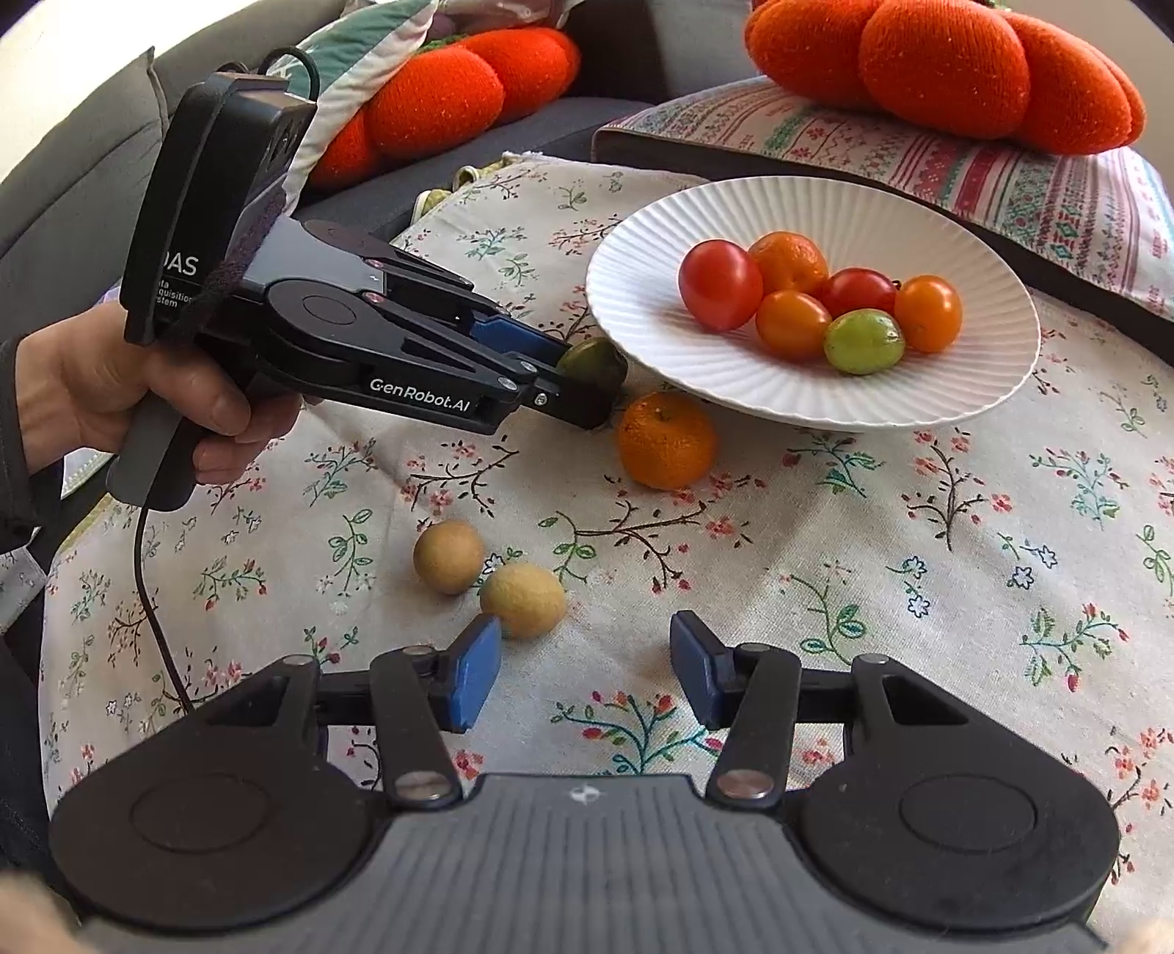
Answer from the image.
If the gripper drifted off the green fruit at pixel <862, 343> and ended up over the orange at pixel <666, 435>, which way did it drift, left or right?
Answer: left
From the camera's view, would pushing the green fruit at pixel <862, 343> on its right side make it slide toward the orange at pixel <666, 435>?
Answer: yes
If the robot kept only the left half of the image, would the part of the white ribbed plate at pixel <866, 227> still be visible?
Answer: no
